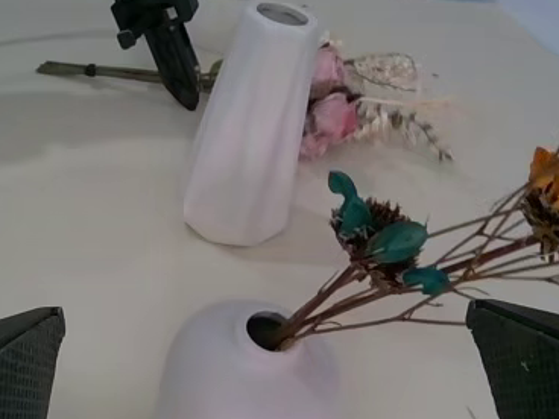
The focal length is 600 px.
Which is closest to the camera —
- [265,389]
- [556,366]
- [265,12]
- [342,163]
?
[556,366]

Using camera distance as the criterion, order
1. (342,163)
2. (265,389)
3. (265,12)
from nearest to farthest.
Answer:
(265,389), (265,12), (342,163)

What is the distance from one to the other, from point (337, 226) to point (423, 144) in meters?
0.411

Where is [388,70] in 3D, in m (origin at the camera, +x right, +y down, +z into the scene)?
(0.110, -0.141, 0.642)

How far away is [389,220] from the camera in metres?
0.171

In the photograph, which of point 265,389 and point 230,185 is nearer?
point 265,389

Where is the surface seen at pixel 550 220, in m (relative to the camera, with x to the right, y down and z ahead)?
(0.070, 0.003, 0.161)

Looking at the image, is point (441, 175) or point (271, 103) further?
point (441, 175)

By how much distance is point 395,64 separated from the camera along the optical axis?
661 mm

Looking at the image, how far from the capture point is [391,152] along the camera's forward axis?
21.42 inches

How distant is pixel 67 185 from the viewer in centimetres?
41.1

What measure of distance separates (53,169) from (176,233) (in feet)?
0.339

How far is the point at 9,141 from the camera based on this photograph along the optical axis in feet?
1.412

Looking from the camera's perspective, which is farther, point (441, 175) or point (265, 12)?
point (441, 175)

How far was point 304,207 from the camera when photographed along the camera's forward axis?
0.455 metres

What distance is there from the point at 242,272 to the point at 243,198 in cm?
4.9

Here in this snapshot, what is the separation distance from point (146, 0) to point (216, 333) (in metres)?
0.299

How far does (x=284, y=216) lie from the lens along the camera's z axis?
41.1 centimetres

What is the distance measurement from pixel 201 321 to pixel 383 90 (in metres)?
0.436

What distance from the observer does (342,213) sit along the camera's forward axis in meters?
0.175

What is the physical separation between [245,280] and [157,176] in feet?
0.371

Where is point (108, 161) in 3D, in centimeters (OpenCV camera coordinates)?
(-12.7, -3.6, 44.1)

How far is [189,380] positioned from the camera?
0.765 ft
